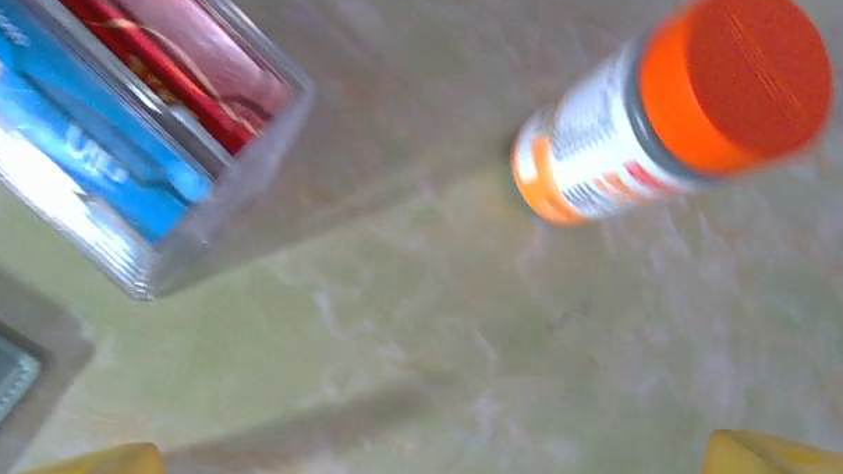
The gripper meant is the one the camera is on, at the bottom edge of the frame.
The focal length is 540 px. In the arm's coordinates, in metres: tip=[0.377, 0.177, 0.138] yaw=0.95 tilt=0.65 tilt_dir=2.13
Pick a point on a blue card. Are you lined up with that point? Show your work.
Blue card: pixel (91, 131)
Where the gripper would land if it went straight down: (344, 396)
Error right in the picture: about -0.082 m
Error up in the picture: about 0.086 m
Picture right, in the arm's axes = (cos(yaw), sin(yaw)) = (cos(0.95), sin(0.95)) = (0.582, 0.813)
Picture up, in the arm's axes = (-sin(yaw), cos(yaw)) = (-0.813, 0.582)
Move = error right * picture right + error up * picture up = -0.082 * (0.582, 0.813) + 0.086 * (-0.813, 0.582) = (-0.118, -0.017) m
Goal = tip + move = (0.377, 0.177) + (-0.118, -0.017) = (0.259, 0.160) m
Length of the move = sqrt((-0.118)^2 + (-0.017)^2) = 0.119 m
Lined up (within 0.02 m)? 0.119 >= 0.02, so no
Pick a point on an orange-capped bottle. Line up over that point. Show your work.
Orange-capped bottle: pixel (670, 105)
Where the gripper would land if it went straight down: (344, 396)
Error right in the picture: about 0.078 m
Error up in the picture: about 0.084 m
Picture right, in the arm's axes = (cos(yaw), sin(yaw)) = (cos(0.95), sin(0.95)) = (0.582, 0.813)
Picture up, in the arm's axes = (-sin(yaw), cos(yaw)) = (-0.813, 0.582)
Move = error right * picture right + error up * picture up = 0.078 * (0.582, 0.813) + 0.084 * (-0.813, 0.582) = (-0.023, 0.112) m
Goal = tip + move = (0.377, 0.177) + (-0.023, 0.112) = (0.354, 0.289) m
Length of the move = sqrt((-0.023)^2 + 0.112^2) = 0.114 m
Lined up before the move (within 0.02 m)? 0.114 >= 0.02, so no
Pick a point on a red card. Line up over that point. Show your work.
Red card: pixel (148, 28)
Where the gripper would land if it went straight down: (344, 396)
Error right in the picture: about -0.064 m
Error up in the picture: about 0.112 m
Picture right, in the arm's axes = (cos(yaw), sin(yaw)) = (cos(0.95), sin(0.95)) = (0.582, 0.813)
Picture up, in the arm's axes = (-sin(yaw), cos(yaw)) = (-0.813, 0.582)
Move = error right * picture right + error up * picture up = -0.064 * (0.582, 0.813) + 0.112 * (-0.813, 0.582) = (-0.128, 0.013) m
Goal = tip + move = (0.377, 0.177) + (-0.128, 0.013) = (0.249, 0.190) m
Length of the move = sqrt((-0.128)^2 + 0.013^2) = 0.129 m
Lined up before the move (within 0.02 m)? 0.129 >= 0.02, so no
